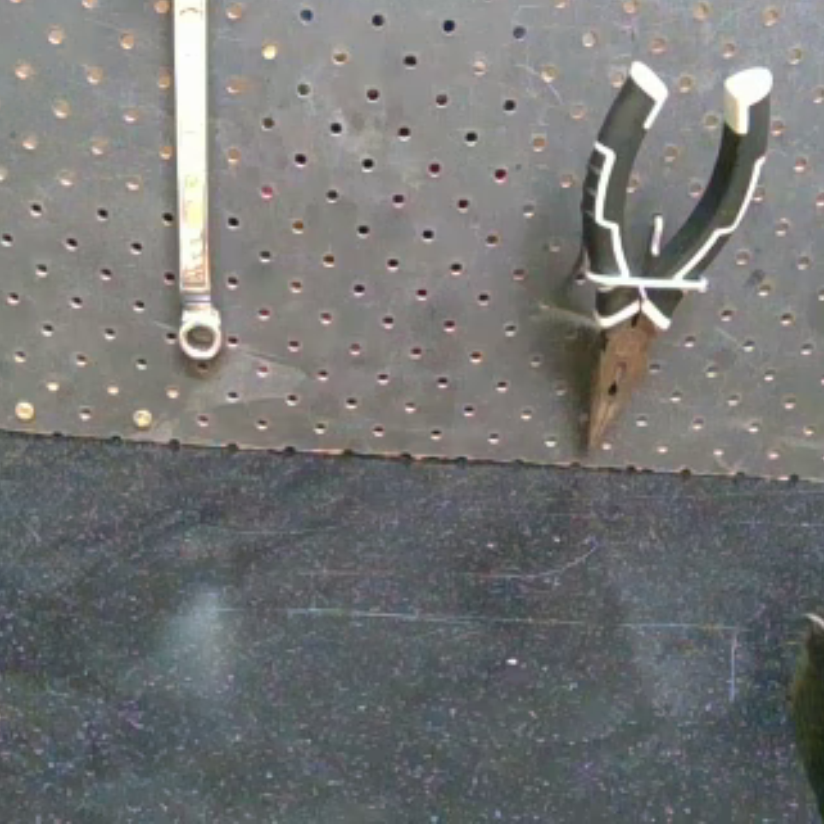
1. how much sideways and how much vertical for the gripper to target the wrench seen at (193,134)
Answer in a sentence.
Before approaching the wrench seen at (193,134), the arm must first move 0.081 meters to the left and 0.012 meters up.
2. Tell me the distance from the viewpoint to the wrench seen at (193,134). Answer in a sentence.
Judging by eye, the wrench seen at (193,134) is 0.312 meters from the camera.
